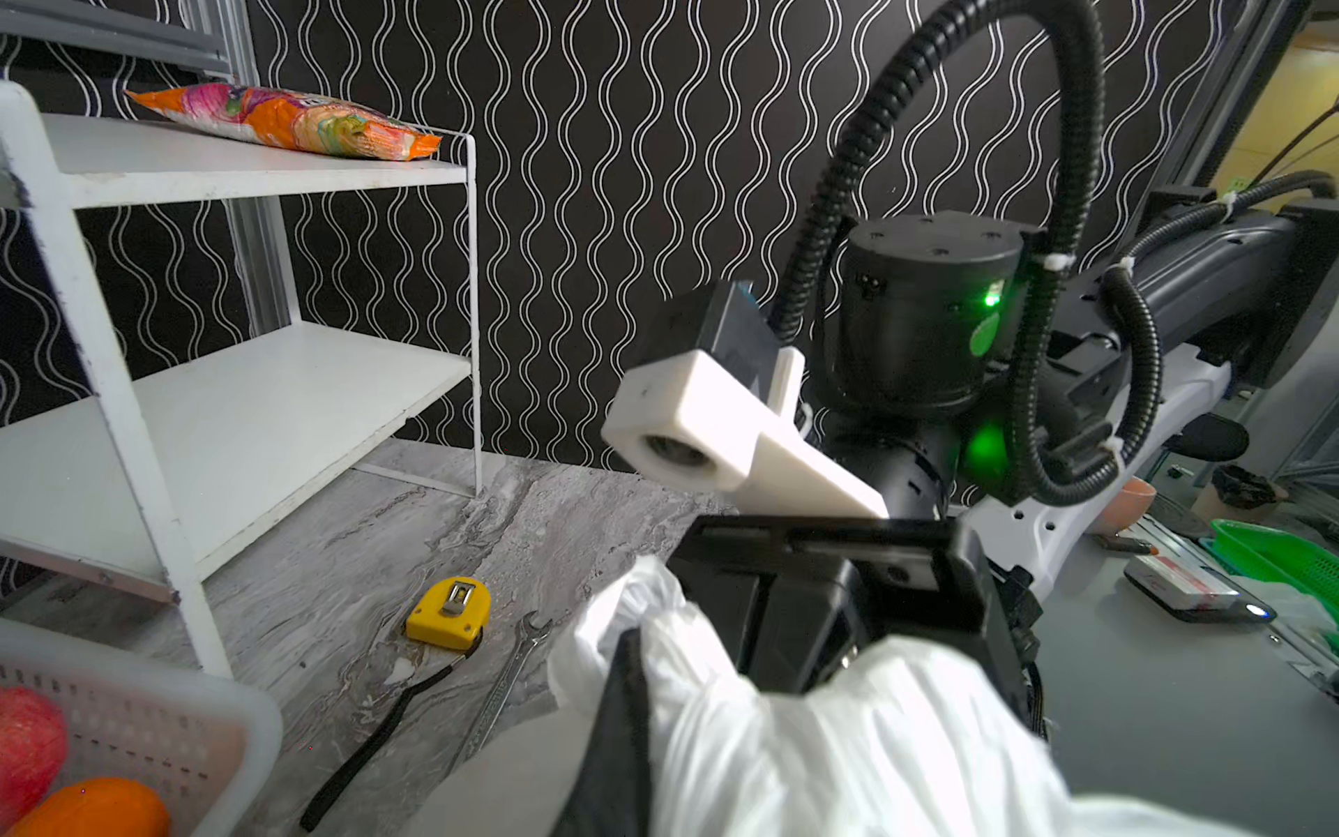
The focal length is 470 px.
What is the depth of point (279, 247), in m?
0.46
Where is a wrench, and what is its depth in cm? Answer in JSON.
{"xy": [532, 632], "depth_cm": 41.4}
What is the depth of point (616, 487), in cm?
61.0
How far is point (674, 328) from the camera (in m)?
0.12
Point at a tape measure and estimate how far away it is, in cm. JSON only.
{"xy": [448, 617], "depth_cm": 38.8}
